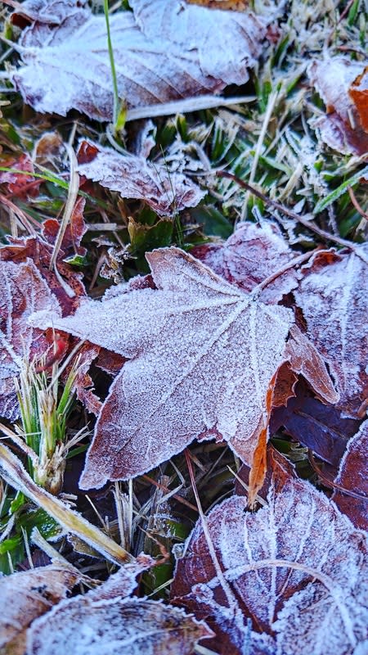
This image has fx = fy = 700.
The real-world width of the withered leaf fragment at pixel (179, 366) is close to 7.5 cm.
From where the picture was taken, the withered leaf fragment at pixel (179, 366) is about 21.0 cm away.
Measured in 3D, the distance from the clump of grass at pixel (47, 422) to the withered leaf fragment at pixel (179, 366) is 4.3 cm.
